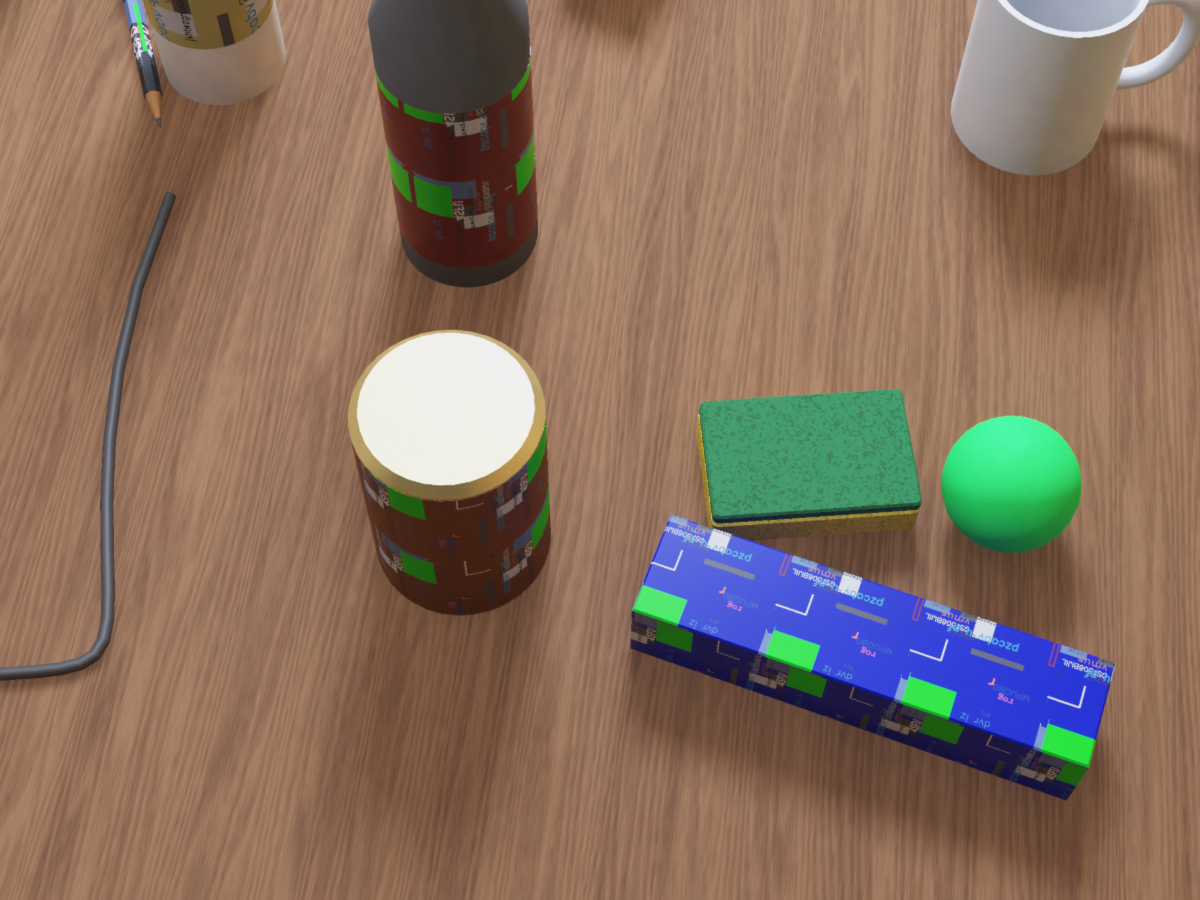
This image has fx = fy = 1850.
Q: Is the box at (872, 657) less than 60 cm away from where the picture was taken?
(A) Yes
(B) No
A: (B)
Q: Is the point at (248, 741) less than 140 cm away from where the picture was taken?
(A) Yes
(B) No
A: (A)
Q: Is the can at (454, 470) less than 34 cm away from where the picture was taken?
(A) Yes
(B) No
A: (B)
Q: Is the mug at (1052, 76) less than 180 cm away from where the picture was taken?
(A) Yes
(B) No
A: (A)
Q: Is the sponge at (808, 465) less than 160 cm away from where the picture was taken?
(A) No
(B) Yes
A: (B)
